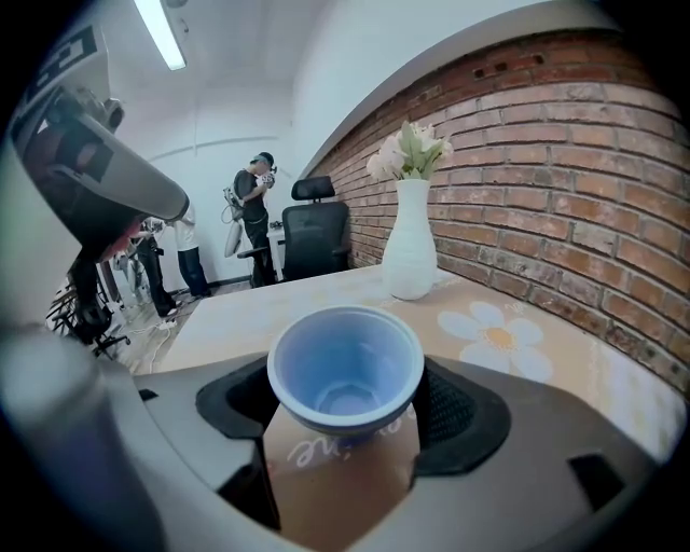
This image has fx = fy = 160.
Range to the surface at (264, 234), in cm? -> 164.6 cm.
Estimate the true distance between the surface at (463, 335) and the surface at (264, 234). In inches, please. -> 73.9 in or so.
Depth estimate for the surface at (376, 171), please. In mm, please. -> The surface at (376, 171) sits about 261 mm away.
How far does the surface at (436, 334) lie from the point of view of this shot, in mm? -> Around 197 mm.
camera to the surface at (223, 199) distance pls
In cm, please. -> 188.2 cm or so.
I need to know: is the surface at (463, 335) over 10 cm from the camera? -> Yes
